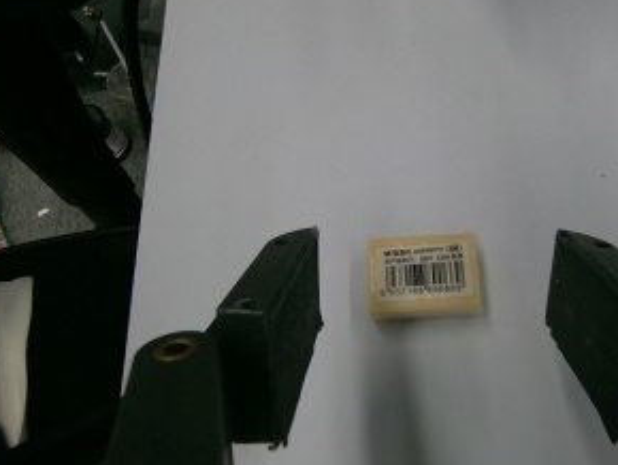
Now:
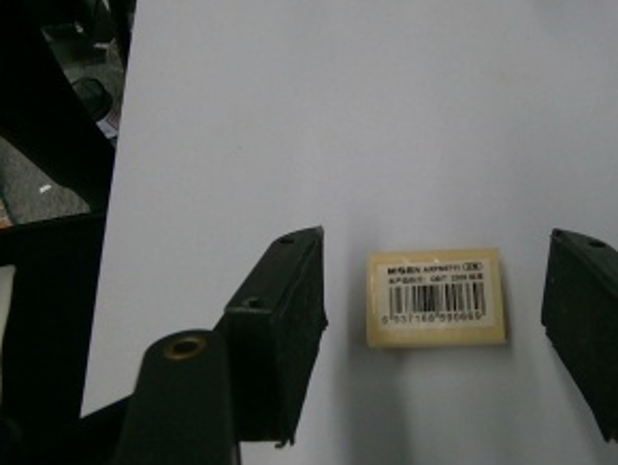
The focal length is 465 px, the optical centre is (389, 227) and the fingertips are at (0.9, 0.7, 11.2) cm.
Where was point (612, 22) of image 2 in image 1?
[571, 47]
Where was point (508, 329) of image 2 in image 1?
[484, 298]
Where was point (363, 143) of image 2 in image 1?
[361, 151]
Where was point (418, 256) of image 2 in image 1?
[409, 241]
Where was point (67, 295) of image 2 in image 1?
[83, 301]
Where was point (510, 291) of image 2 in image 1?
[486, 267]
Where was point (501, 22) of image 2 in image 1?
[478, 48]
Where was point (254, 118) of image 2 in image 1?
[266, 132]
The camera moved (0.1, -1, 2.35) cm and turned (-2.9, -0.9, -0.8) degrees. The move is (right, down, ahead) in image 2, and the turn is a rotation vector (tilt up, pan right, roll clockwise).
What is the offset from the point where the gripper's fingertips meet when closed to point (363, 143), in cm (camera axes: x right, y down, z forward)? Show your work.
Same point in image 1: (361, 151)
Lens distortion: small
Without the rotation = (361, 151) rotated by (2.9, 0.9, 0.8) degrees = (369, 126)
Disparity in y = 126 - 143 = -17 px
Pixels from centre = 126 - 227 = -101 px
Depth = (focal length * move down - pixels from centre * move ahead) / disparity = (465 * (-1) - (-101) * 2.35) / (-17) = (-465 - (-237.35)) / (-17) = -227.65 / (-17) = 13.4 cm
Right of the camera = (x - centre x) * depth / focal length = (363 - 389) * 13.4 / 465 = -0.7 cm
Down from the camera = (y - centre y) * depth / focal length = (143 - 227) * 13.4 / 465 = -2.4 cm
From the fingertips = (right, down, depth) - fingertips = (-0.7, -2.4, 13.4) - (0.9, 0.7, 11.2) = (-1.6, -3.1, 2.2) cm
If I closed now, would that point be between the fingertips? no
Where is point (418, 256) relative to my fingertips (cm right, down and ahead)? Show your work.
Same point in image 1: (409, 241)
Lens distortion: small
Without the rotation = (409, 241) rotated by (2.9, 0.9, 0.8) degrees = (416, 218)
Disparity in y = 218 - 256 = -38 px
Pixels from centre = 218 - 227 = -9 px
Depth = (focal length * move down - pixels from centre * move ahead) / disparity = (465 * (-1) - (-9) * 2.35) / (-38) = (-465 - (-21.15)) / (-38) = -443.85 / (-38) = 11.7 cm
Right of the camera = (x - centre x) * depth / focal length = (418 - 389) * 11.7 / 465 = 0.7 cm
Down from the camera = (y - centre y) * depth / focal length = (256 - 227) * 11.7 / 465 = 0.7 cm
From the fingertips = (right, down, depth) - fingertips = (0.7, 0.7, 11.7) - (0.9, 0.7, 11.2) = (-0.2, 0.0, 0.5) cm
If I closed now, would that point be between the fingertips? yes
